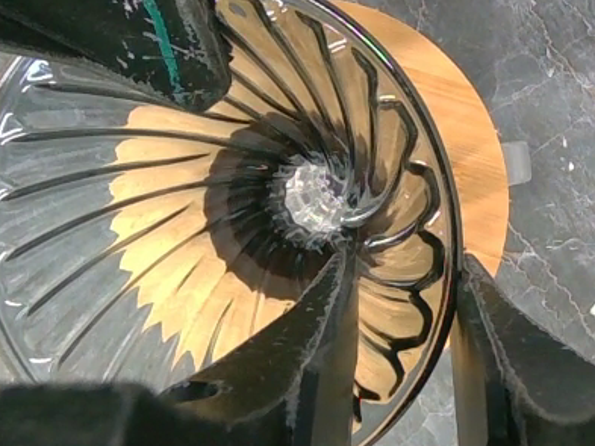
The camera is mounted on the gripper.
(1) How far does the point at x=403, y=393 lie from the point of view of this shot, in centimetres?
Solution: 14.9 cm
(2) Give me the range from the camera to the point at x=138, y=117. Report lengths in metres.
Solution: 0.178 m
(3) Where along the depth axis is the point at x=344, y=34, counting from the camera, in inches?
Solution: 5.7 in
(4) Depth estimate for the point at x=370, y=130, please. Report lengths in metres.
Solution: 0.165 m
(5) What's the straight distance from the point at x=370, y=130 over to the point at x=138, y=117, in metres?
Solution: 0.061 m
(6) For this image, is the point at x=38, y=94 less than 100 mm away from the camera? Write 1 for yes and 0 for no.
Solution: 0
